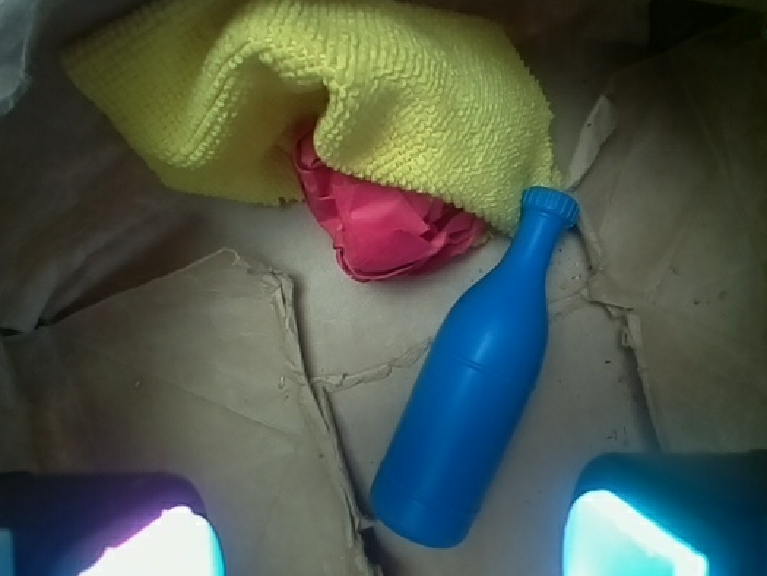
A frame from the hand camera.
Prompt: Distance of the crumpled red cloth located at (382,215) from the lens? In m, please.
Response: About 0.132 meters

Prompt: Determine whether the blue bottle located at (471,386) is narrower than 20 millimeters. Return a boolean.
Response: False

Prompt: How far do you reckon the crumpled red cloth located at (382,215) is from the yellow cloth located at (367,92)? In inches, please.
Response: About 1.5 inches

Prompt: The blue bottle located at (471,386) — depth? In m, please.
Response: About 0.146 meters

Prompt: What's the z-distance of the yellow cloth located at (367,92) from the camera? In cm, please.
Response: About 9.8 centimeters

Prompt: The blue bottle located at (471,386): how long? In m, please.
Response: About 0.117 meters

